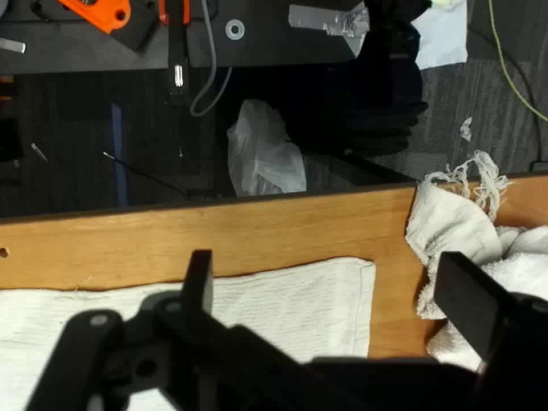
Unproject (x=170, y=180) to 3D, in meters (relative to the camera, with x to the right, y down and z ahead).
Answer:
(-0.311, -0.074, 1.239)

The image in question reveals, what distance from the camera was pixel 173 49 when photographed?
37.3 centimetres

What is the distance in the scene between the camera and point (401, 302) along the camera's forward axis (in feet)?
1.46

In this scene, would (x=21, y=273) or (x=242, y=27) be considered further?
(x=242, y=27)

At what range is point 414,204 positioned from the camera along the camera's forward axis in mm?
413

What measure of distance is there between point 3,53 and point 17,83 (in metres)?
0.87

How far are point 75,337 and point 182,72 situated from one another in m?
0.32

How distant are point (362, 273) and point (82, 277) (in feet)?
0.88

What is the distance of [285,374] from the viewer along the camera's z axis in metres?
0.08

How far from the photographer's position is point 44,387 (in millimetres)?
82

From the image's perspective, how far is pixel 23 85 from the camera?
1.10 m

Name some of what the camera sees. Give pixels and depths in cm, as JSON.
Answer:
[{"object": "table", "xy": [280, 231], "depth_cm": 39.8}]

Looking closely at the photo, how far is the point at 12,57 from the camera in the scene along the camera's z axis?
1.222 ft

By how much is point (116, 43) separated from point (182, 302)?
348 millimetres

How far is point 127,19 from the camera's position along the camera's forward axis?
36.8 cm

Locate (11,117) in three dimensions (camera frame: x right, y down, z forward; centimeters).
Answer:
(-72.0, -24.2, 111.0)

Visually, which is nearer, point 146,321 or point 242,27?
point 146,321

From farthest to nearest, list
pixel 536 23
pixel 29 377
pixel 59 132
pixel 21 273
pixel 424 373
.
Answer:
pixel 536 23 > pixel 59 132 > pixel 29 377 > pixel 21 273 > pixel 424 373
